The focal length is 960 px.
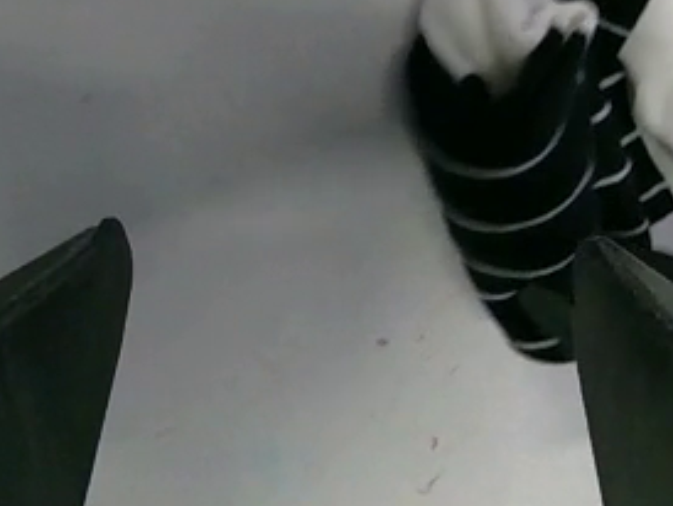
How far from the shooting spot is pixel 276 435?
9.20 inches

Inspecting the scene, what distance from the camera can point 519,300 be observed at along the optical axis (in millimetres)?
219

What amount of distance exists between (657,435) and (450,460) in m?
0.171

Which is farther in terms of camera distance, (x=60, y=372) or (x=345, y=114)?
(x=345, y=114)

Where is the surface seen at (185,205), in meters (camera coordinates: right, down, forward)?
(-0.029, -0.010, 0.191)

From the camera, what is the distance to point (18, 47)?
6.32 inches

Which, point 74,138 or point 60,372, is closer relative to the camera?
point 60,372

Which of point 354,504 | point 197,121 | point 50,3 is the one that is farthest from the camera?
point 354,504

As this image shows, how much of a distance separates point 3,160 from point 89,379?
0.053 m

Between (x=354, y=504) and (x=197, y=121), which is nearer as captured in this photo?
(x=197, y=121)

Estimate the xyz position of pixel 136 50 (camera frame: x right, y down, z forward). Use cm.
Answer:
(-3.6, -3.6, 17.1)

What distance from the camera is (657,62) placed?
22.6 cm

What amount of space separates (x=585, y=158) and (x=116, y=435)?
11.5cm

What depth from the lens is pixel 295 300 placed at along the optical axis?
21.7cm

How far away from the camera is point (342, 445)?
0.808 feet

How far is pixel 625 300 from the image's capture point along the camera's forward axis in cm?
11.8

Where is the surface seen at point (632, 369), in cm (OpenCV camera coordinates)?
(3.5, 1.4, 11.5)

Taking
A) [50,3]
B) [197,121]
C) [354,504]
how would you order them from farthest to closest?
1. [354,504]
2. [197,121]
3. [50,3]

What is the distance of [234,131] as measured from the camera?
188mm

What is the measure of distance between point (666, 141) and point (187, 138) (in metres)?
0.122

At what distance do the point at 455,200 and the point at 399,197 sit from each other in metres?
0.019

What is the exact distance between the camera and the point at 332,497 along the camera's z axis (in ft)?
0.832

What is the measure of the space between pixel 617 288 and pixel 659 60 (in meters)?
0.124
